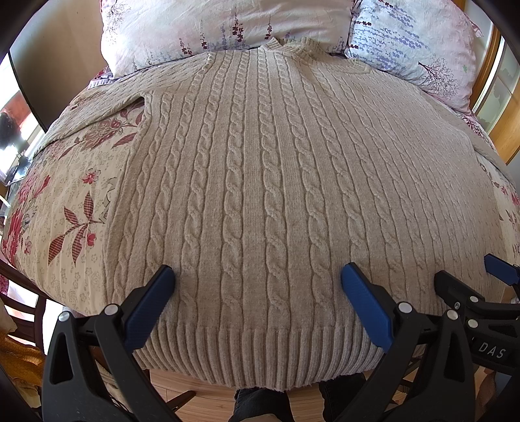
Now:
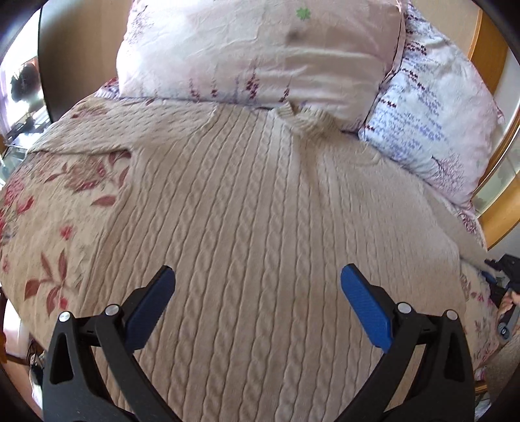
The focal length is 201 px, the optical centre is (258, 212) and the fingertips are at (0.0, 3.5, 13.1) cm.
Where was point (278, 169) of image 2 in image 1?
[281, 78]
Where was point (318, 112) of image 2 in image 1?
[303, 39]
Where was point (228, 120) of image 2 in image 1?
[224, 59]
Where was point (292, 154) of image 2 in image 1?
[290, 67]
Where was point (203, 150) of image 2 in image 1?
[210, 81]
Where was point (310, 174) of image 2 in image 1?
[310, 79]
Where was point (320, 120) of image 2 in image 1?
[306, 44]
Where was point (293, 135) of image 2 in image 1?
[286, 56]
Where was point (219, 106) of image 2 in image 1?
[212, 53]
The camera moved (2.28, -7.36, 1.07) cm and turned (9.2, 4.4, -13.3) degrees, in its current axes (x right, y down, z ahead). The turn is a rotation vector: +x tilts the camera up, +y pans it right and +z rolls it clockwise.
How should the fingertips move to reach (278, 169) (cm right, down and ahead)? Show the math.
Match in image 1: (281, 78)
Lens distortion: too large to triangulate
Depth ≈ 22.7 cm
Right of the camera ≈ 2.3 cm
Down from the camera ≈ -5.1 cm
Offset = (right, down, depth) - fingertips = (2.3, -5.1, 22.7) - (0.0, 3.5, 13.1) = (2.3, -8.6, 9.6) cm
Between the fingers? no
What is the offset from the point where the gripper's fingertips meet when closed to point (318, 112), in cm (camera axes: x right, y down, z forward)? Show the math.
Match in image 1: (303, 39)
Lens distortion: too large to triangulate
Depth ≈ 28.5 cm
Right of the camera ≈ 9.7 cm
Down from the camera ≈ -16.2 cm
Offset = (right, down, depth) - fingertips = (9.7, -16.2, 28.5) - (0.0, 3.5, 13.1) = (9.7, -19.7, 15.4) cm
Between the fingers? no
